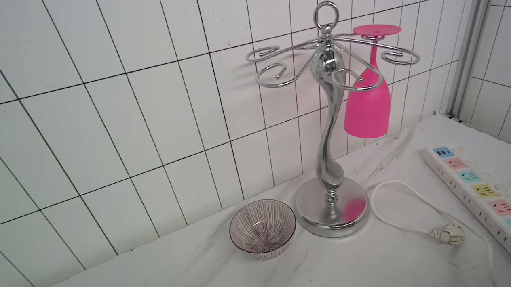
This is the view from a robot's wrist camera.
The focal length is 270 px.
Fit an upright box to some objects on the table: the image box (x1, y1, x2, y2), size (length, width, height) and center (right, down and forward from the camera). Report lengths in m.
1. ribbed glass bowl: [230, 199, 296, 260]; [0.102, 0.098, 0.047]; [0.014, 0.149, 0.474] m

